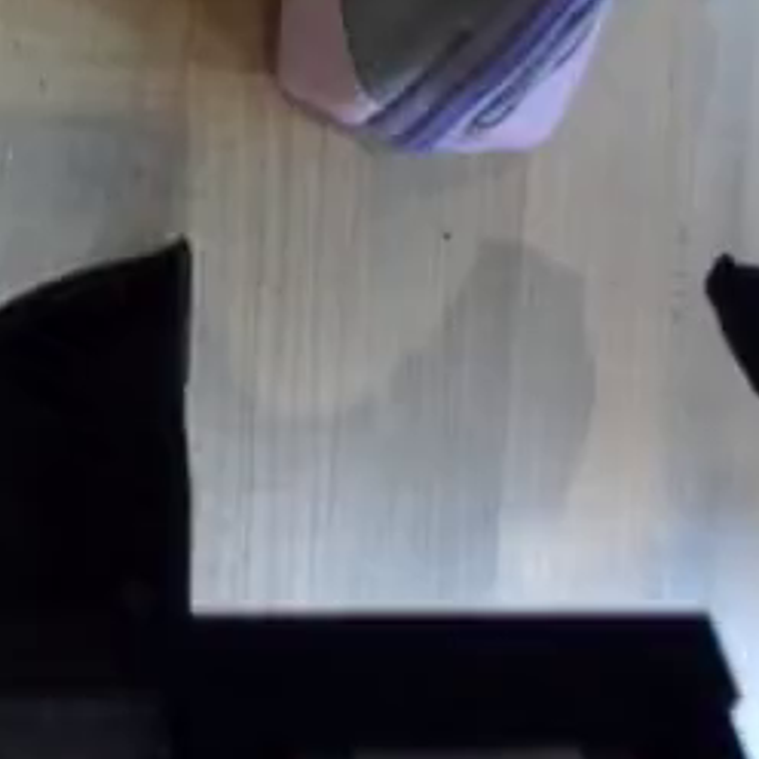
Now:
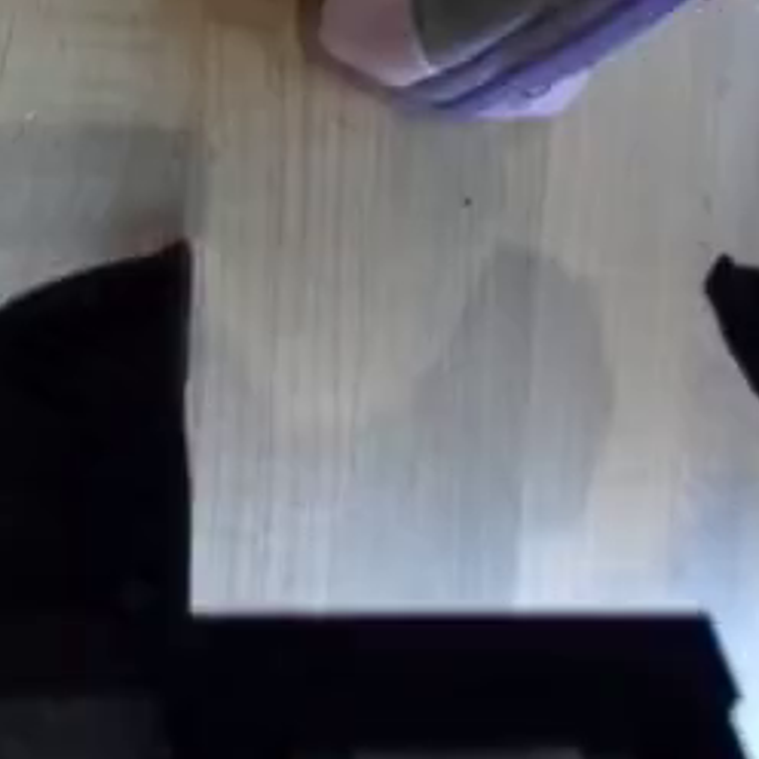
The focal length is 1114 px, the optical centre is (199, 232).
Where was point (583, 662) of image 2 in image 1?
on the gripper
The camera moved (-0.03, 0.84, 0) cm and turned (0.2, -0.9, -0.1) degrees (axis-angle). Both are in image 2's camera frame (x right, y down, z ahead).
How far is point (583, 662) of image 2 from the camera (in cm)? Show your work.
In image 1: it moves with the camera, so can't triangulate
Depth ≈ 10.4 cm
